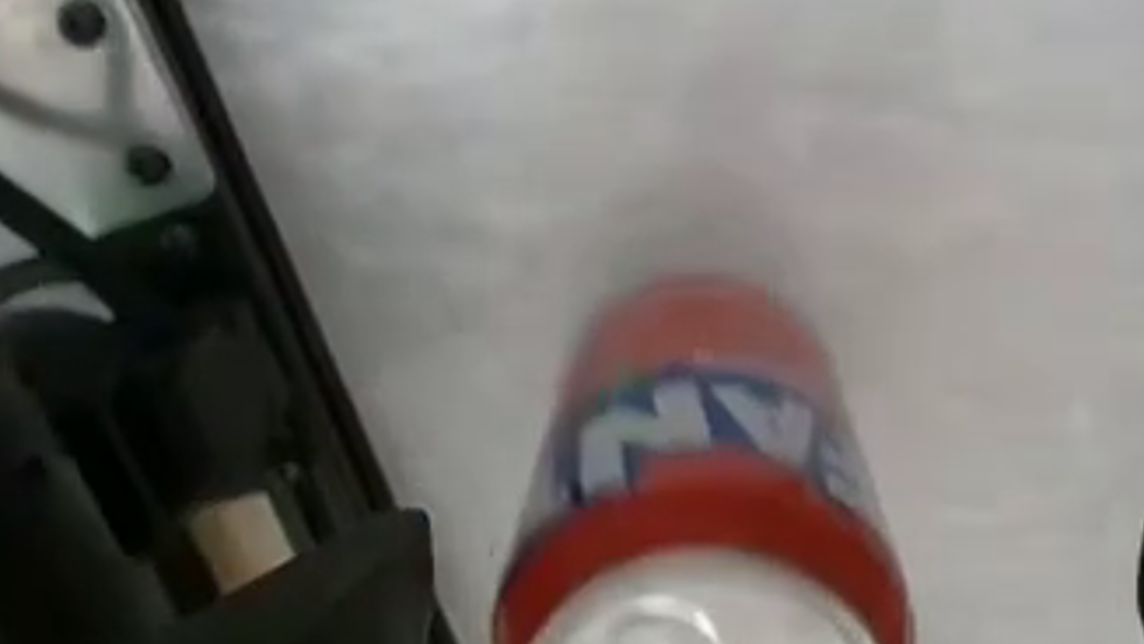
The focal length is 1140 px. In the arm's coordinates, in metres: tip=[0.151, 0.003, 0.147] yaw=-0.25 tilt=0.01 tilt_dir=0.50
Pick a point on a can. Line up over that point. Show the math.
Can: pixel (704, 607)
Spot straight below the gripper: (713, 209)
Gap right in the image ≈ -0.005 m
Gap up in the image ≈ -0.027 m
Image right, in the arm's axes = (cos(yaw), sin(yaw)) = (cos(-0.25), sin(-0.25)) = (0.969, -0.247)
Image up, in the arm's axes = (-sin(yaw), cos(yaw)) = (0.247, 0.969)
Move = gap right × image right + gap up × image up = -0.005 × (0.969, -0.247) + (-0.027) × (0.247, 0.969) = (-0.012, -0.025) m
New position = tip + move = (0.151, 0.003) + (-0.012, -0.025) = (0.139, -0.022) m
Length of the move = √((-0.012)² + (-0.025)²) = 0.028 m
Lined up to begin with (within 0.02 m)? 0.028 ≥ 0.02, so no
